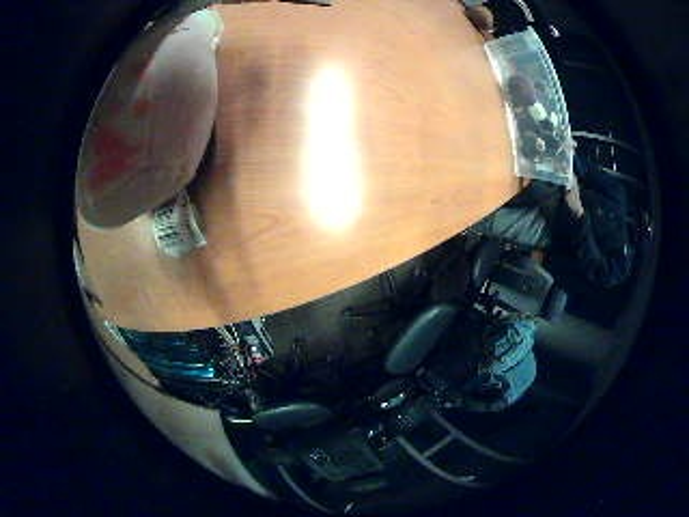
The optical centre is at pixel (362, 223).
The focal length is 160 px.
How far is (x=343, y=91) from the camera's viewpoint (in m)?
0.111

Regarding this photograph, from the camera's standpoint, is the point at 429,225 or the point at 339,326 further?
the point at 339,326

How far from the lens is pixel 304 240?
0.402 ft

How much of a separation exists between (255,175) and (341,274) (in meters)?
0.109

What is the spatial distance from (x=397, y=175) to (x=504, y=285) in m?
2.627

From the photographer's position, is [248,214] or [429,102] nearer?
[248,214]

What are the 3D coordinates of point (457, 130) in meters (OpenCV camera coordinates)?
(0.133, -0.128, 0.191)

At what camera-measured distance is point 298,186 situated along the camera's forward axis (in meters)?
0.112

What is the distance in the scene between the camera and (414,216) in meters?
0.175

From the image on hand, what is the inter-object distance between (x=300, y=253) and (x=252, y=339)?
727 millimetres

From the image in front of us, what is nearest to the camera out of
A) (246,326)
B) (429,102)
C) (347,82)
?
(347,82)

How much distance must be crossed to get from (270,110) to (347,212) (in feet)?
0.327

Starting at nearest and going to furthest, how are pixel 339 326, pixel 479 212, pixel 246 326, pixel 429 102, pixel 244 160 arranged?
pixel 244 160 → pixel 429 102 → pixel 479 212 → pixel 246 326 → pixel 339 326

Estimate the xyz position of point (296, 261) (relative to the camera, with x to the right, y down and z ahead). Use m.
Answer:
(-0.055, 0.033, 0.122)

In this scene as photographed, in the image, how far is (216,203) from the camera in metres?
0.085

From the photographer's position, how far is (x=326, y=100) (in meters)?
0.107

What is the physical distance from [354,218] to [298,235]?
0.160ft

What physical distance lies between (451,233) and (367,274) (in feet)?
0.469

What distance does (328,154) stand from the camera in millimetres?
118

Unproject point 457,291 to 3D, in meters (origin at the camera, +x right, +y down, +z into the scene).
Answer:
(1.137, 0.870, 1.692)

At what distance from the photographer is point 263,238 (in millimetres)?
107

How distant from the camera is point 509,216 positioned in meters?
0.624

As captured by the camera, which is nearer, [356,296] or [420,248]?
[420,248]
